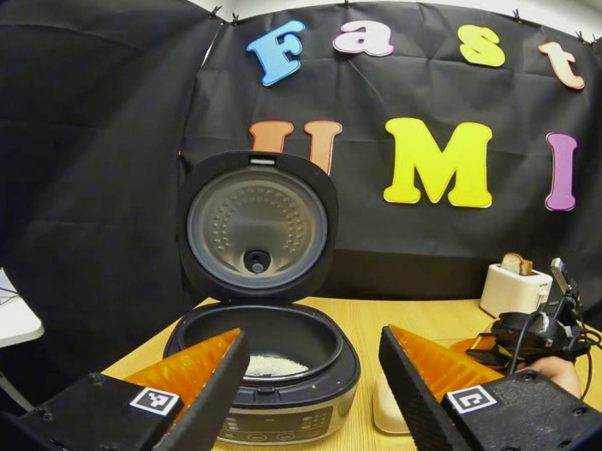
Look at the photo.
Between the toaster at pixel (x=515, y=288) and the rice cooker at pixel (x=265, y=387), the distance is 635 mm.
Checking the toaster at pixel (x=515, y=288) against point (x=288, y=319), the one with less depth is point (x=288, y=319).
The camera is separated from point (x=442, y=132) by 682 mm.
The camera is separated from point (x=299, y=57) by 834 mm.
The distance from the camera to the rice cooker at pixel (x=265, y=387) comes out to 187 mm.
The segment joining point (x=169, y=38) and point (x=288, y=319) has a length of 1184 mm.
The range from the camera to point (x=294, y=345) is 340 mm.
